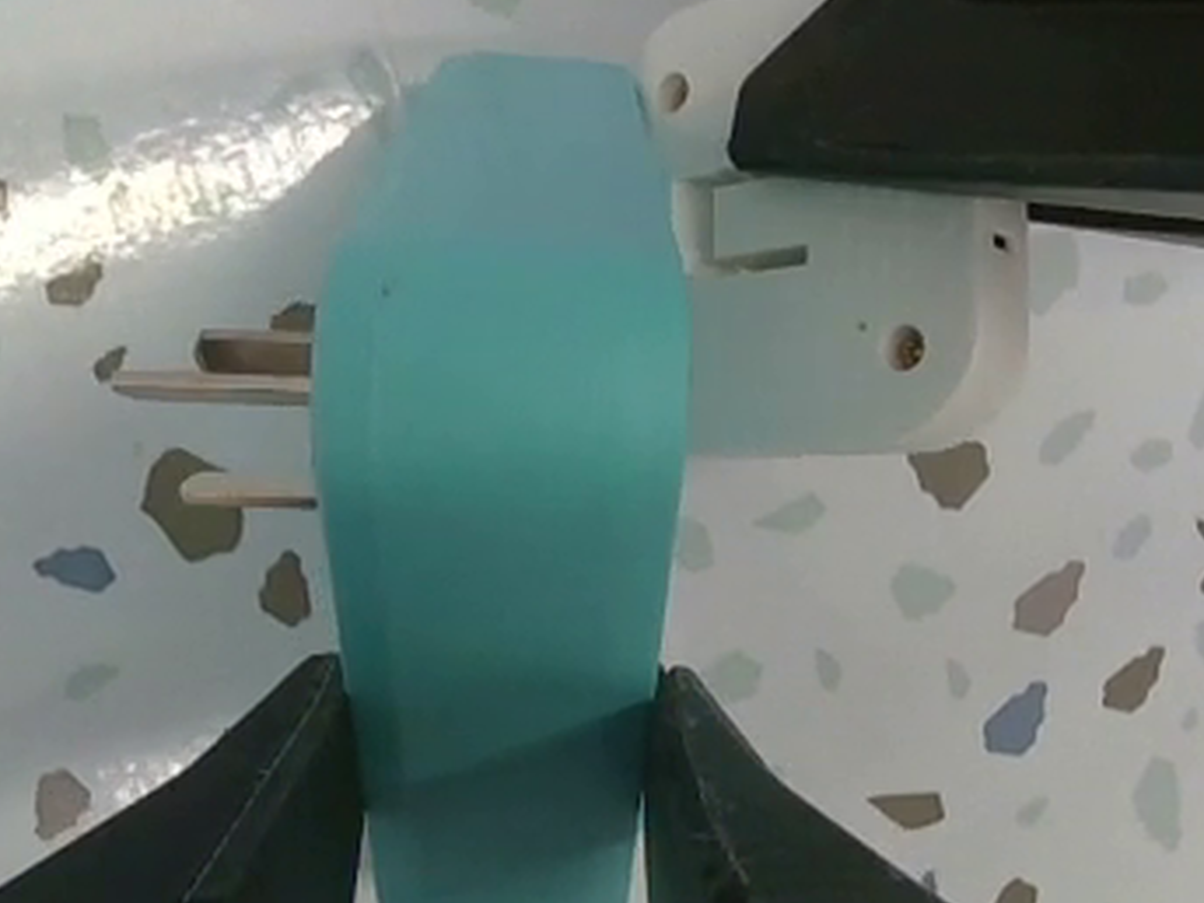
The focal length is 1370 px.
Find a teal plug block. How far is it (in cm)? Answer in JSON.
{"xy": [502, 348], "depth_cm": 11.0}
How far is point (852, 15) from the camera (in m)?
0.167
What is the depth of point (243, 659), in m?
0.226
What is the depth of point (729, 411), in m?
0.190
